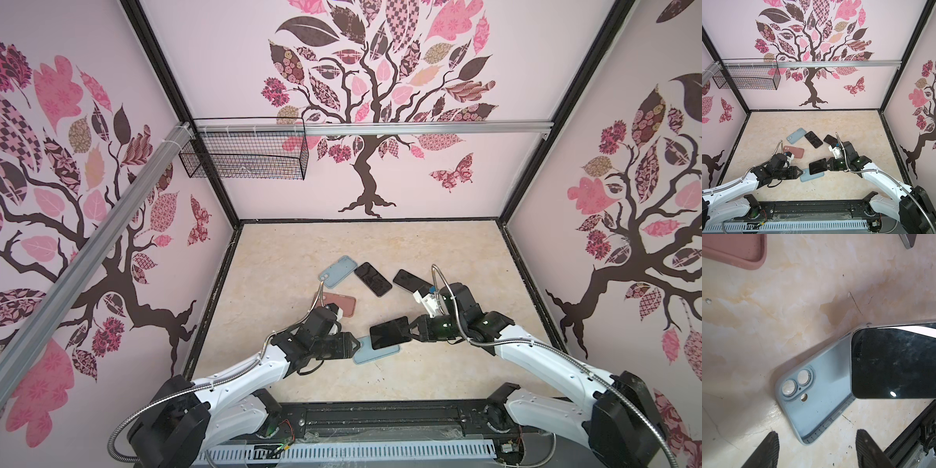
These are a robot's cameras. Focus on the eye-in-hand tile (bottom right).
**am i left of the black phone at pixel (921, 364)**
Yes.

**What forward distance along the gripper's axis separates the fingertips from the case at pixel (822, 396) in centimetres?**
6.6cm.

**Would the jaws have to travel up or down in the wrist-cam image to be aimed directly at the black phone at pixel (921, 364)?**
Up.

